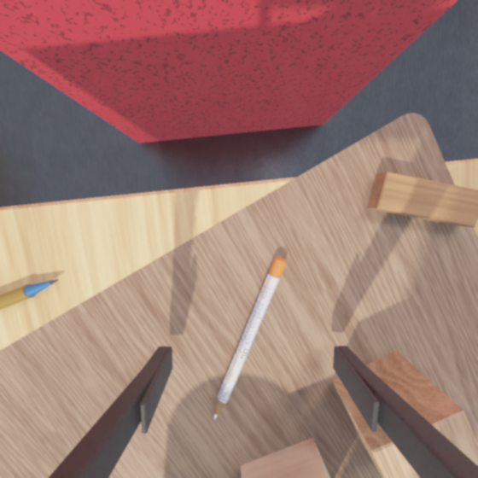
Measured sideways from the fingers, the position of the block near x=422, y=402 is 8.5 centimetres to the right.
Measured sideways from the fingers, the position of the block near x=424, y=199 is 9.5 centimetres to the right.
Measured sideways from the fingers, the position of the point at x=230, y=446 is 1.4 centimetres to the left.
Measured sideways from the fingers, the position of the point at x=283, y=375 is 2.2 centimetres to the right.
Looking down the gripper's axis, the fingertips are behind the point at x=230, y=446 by 1.5 centimetres.
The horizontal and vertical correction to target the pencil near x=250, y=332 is 0.1 centimetres to the left and 1.1 centimetres up.
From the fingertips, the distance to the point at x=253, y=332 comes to 1.3 centimetres.
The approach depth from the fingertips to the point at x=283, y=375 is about 1.5 centimetres.
